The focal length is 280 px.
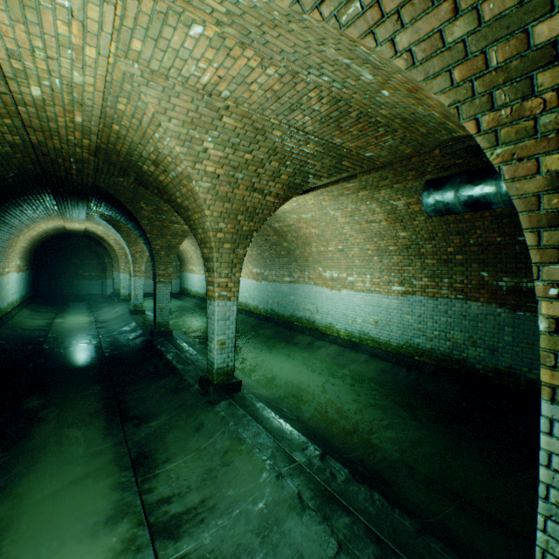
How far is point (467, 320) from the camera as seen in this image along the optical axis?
247 inches

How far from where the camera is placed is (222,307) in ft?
17.4

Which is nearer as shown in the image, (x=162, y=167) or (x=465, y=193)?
(x=465, y=193)

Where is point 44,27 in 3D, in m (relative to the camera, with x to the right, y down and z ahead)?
(-1.81, -1.94, 2.15)

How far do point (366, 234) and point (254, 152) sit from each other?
477cm

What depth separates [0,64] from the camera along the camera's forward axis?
257 cm

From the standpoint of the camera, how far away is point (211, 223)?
4812 millimetres

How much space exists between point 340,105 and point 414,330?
5.96 meters

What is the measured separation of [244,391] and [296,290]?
6.11 m

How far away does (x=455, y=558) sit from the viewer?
7.98 feet

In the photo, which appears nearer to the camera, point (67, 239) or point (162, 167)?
point (162, 167)

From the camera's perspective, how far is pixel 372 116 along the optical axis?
344 centimetres

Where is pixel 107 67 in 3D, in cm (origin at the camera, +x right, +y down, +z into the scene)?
(-158, -195, 257)

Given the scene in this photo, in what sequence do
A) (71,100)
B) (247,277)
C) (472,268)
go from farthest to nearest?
(247,277)
(472,268)
(71,100)

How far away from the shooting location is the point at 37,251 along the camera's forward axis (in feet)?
58.8

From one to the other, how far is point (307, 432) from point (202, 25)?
5.15 meters

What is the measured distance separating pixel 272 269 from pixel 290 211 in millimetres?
3958

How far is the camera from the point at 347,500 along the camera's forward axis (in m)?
3.01

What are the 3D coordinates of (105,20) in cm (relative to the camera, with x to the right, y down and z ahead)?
(-129, -192, 207)

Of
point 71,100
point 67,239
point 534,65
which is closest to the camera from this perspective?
point 534,65

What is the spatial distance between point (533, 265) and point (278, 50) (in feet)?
8.18

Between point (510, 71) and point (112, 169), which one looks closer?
point (510, 71)

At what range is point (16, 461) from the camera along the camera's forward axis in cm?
409
